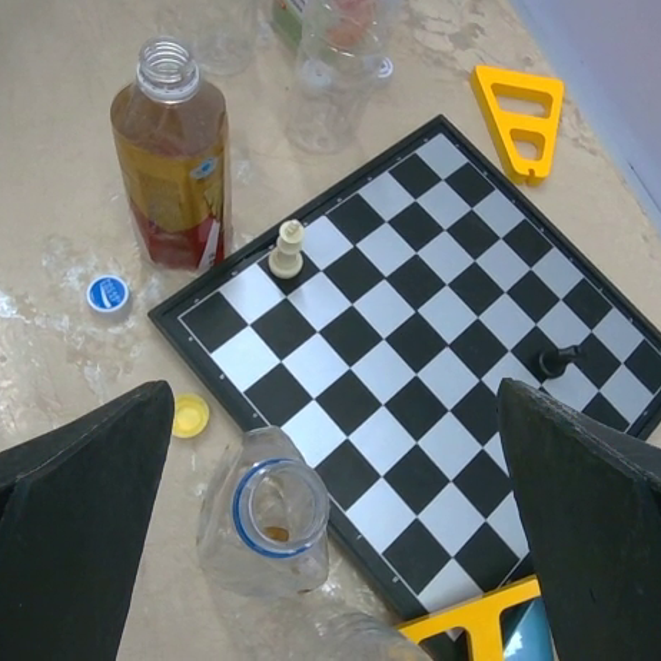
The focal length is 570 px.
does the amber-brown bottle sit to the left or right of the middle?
Left
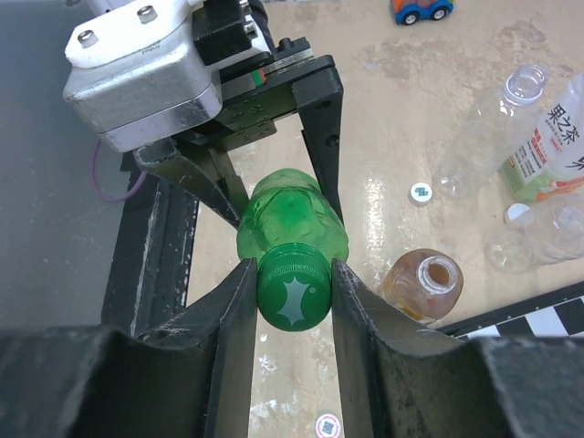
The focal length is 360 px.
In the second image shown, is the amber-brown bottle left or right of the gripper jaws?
Right
